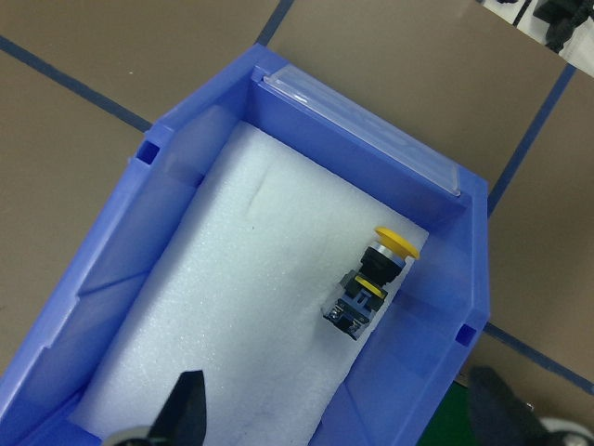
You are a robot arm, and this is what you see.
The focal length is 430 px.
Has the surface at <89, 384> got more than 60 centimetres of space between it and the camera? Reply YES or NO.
NO
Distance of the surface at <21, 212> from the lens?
about 34.3 centimetres
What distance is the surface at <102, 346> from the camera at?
about 30.8 centimetres
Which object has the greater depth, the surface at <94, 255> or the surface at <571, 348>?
the surface at <571, 348>
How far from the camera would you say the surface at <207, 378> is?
about 32.3 centimetres
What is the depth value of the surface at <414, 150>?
about 30.5 centimetres
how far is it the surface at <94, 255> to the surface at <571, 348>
about 38.9 centimetres
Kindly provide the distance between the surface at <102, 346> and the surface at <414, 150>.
about 26.2 centimetres
